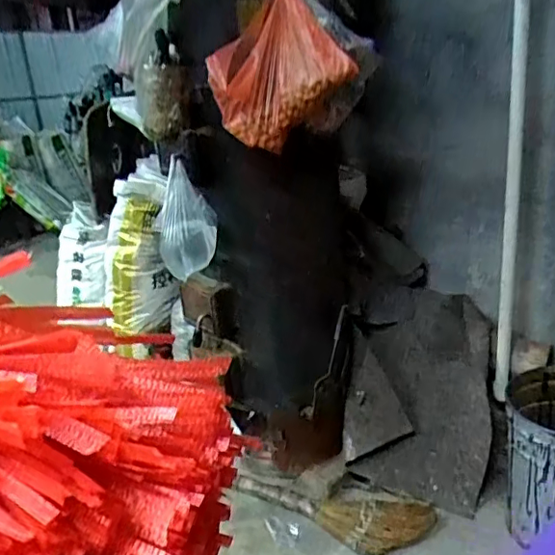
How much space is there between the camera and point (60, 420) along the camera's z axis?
0.29 m

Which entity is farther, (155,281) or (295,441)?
(155,281)

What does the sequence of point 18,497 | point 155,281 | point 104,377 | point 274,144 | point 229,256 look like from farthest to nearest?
point 155,281, point 229,256, point 274,144, point 104,377, point 18,497

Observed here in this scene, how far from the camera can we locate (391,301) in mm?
1505

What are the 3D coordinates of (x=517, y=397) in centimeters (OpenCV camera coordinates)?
(56.7, 28.3, 131.0)

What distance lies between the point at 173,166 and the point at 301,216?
0.33 metres

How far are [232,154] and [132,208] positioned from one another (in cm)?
49.2

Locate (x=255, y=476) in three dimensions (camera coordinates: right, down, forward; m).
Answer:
(-0.060, 0.545, 1.519)

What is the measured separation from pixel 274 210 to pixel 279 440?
22.57 inches

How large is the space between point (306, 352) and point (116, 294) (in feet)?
2.10

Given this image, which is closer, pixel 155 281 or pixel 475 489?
pixel 475 489

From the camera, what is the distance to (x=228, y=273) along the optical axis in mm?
1315

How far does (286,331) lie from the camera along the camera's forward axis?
141.1 cm

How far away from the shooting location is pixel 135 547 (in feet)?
0.91

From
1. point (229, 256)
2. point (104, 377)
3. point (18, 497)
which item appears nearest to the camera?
point (18, 497)

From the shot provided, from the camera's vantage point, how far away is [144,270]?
163.9 centimetres

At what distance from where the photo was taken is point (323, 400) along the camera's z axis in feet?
4.73

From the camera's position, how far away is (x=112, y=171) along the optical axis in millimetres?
1729

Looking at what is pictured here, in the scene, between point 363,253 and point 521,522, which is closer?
point 521,522

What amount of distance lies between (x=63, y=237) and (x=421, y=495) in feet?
4.34

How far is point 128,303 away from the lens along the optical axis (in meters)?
1.70

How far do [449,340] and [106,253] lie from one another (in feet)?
3.33

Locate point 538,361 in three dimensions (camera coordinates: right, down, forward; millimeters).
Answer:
(632, 204, 1348)
